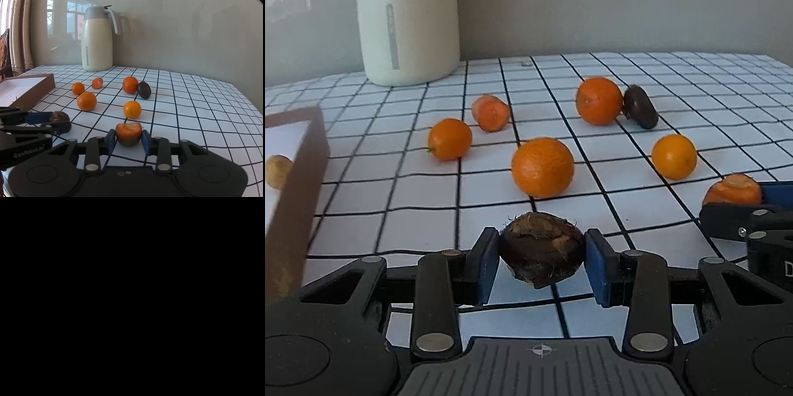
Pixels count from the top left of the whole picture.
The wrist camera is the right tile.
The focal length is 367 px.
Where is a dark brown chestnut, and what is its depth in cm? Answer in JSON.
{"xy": [541, 247], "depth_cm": 13.5}
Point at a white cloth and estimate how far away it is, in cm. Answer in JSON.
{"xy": [738, 105], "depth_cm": 38.5}
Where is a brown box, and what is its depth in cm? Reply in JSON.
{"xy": [294, 193], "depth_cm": 17.8}
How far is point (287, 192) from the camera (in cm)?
16.6
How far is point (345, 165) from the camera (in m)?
0.274
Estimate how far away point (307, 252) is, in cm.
18.3
